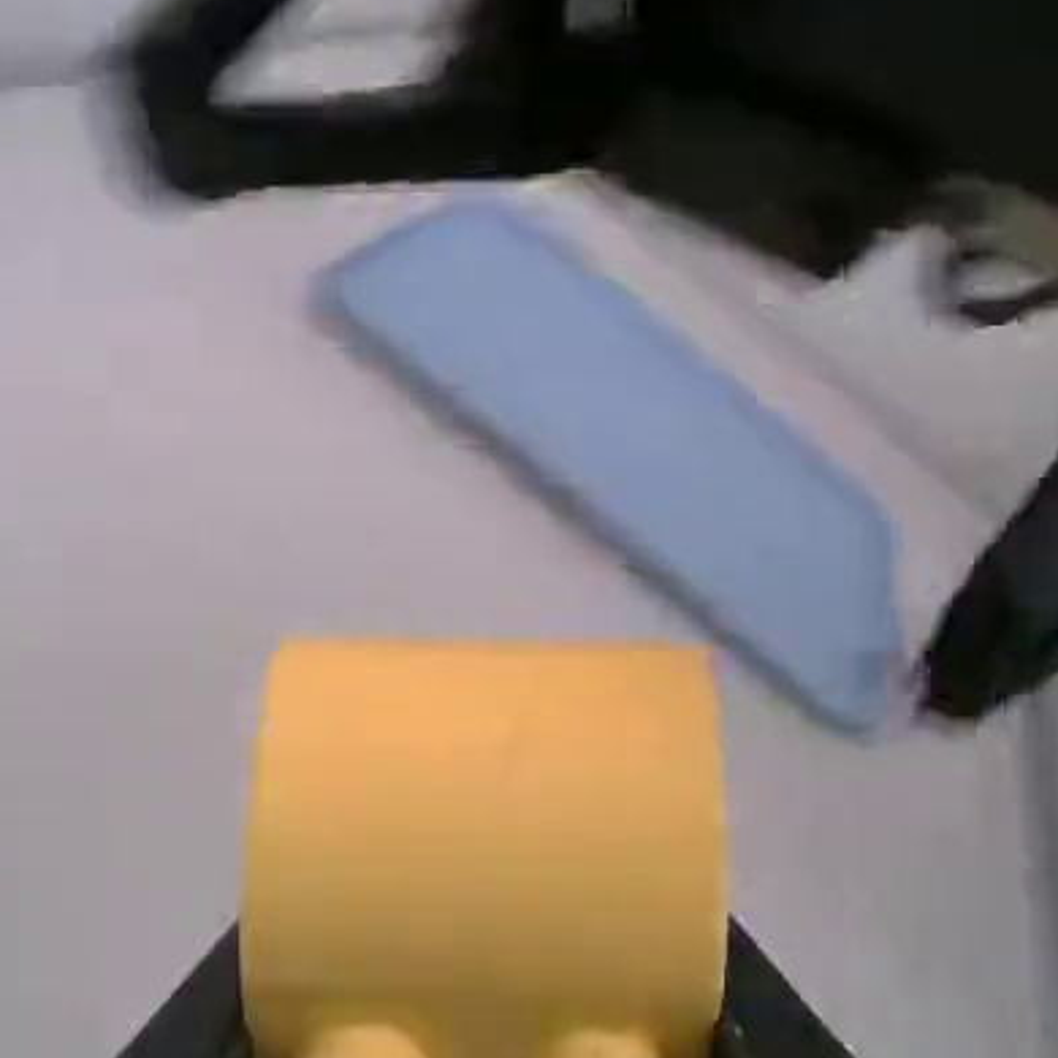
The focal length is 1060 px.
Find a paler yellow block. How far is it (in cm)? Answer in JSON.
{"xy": [486, 904], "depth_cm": 7.3}
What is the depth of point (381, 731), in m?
0.077
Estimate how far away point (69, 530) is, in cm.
38.7
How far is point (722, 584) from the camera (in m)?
0.596
